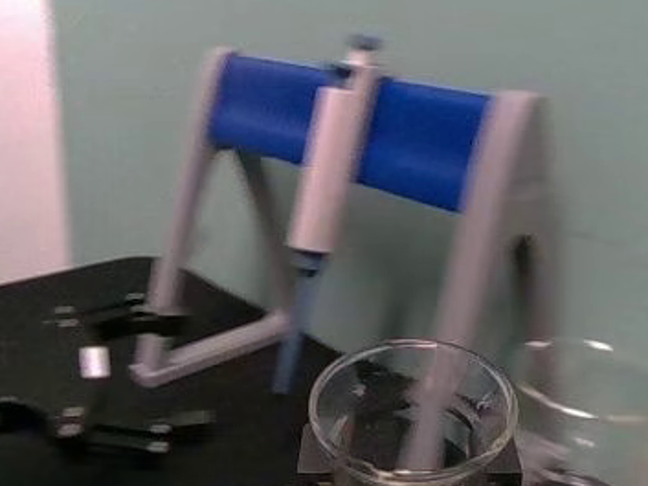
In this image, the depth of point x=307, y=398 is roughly 0.594 metres.
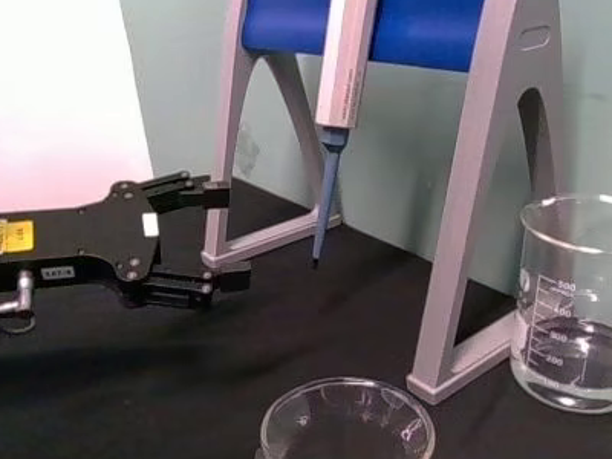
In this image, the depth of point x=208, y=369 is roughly 0.437 metres.
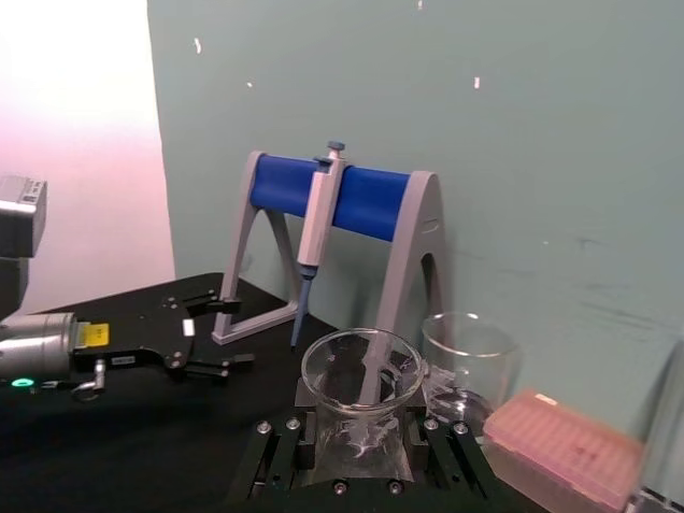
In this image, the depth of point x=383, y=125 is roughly 0.531 metres.
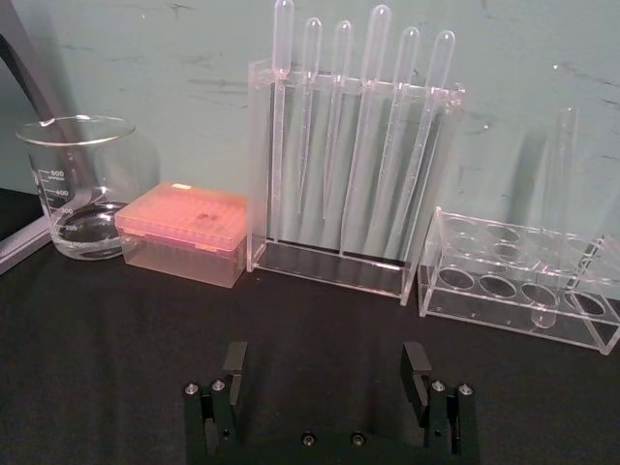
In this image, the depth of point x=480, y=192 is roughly 0.356 metres.
